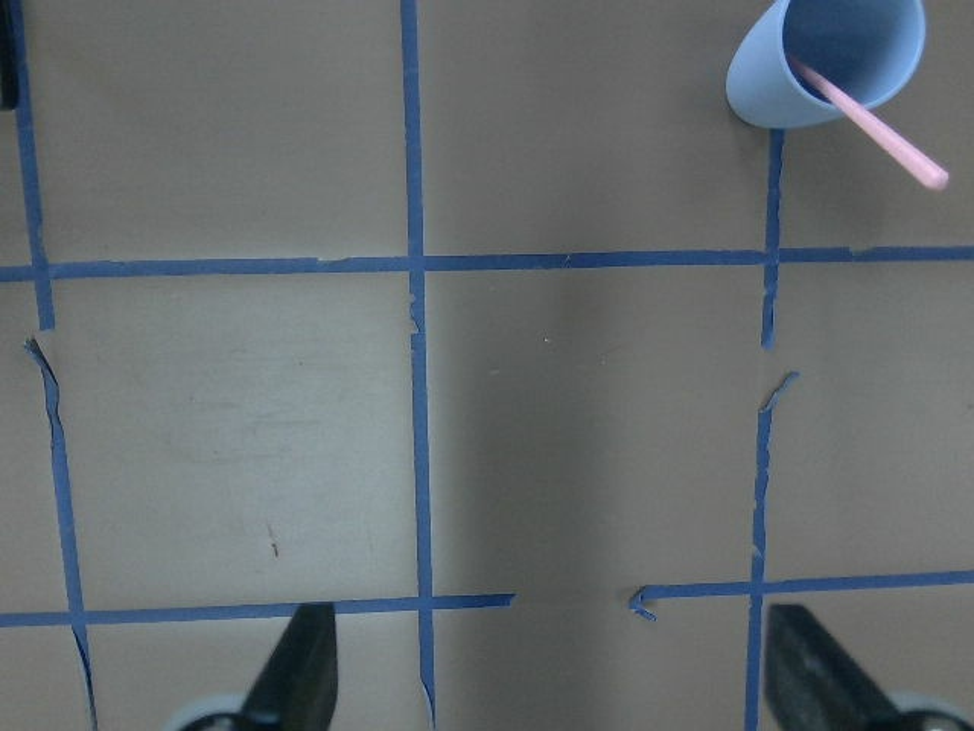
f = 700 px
**Question:** Distance between end-effector fingertips and the pale-pink chopstick seen at (x=932, y=175)?
**Answer:** 26.0 cm

